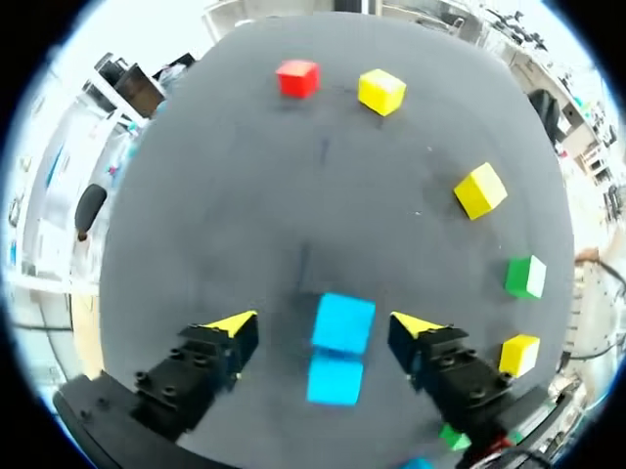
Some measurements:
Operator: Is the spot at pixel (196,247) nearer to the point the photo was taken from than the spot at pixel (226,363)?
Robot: no
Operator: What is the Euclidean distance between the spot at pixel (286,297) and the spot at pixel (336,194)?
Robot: about 3.3 inches
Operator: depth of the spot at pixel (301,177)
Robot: about 6.1 inches
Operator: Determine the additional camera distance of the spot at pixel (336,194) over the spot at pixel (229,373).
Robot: about 3.3 inches
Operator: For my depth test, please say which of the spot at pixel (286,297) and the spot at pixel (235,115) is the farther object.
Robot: the spot at pixel (235,115)
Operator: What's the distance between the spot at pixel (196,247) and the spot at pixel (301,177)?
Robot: about 4.2 inches
